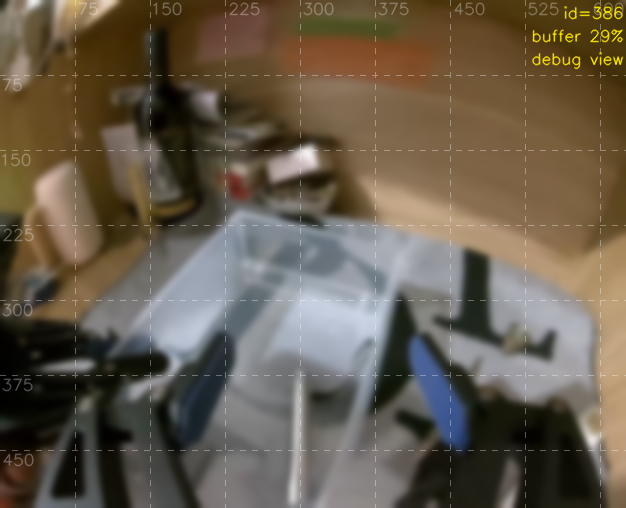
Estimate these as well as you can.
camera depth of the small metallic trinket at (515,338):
21.1 cm.
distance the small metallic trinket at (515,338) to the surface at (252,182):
37.6 cm.
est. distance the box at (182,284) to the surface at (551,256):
48.7 cm.
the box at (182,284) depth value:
19.8 cm.
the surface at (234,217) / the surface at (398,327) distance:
19.1 cm.
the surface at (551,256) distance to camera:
30.5 cm.
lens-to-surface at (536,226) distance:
30.0 cm.
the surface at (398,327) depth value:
25.1 cm.
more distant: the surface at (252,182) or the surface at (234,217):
The surface at (252,182).
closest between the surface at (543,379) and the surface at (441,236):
The surface at (543,379).
